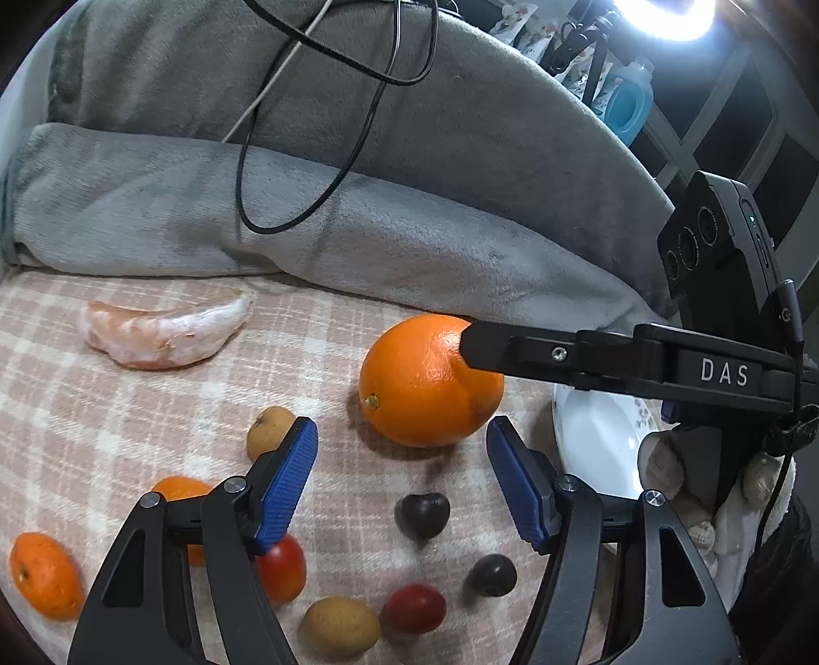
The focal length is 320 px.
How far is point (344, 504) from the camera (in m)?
0.130
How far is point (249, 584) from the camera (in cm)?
4.3
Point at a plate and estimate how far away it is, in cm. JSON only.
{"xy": [601, 430], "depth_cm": 23.3}
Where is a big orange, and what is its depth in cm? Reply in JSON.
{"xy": [419, 393], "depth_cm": 12.4}
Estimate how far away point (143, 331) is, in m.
0.110
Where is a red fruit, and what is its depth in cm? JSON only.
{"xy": [416, 608], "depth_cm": 9.3}
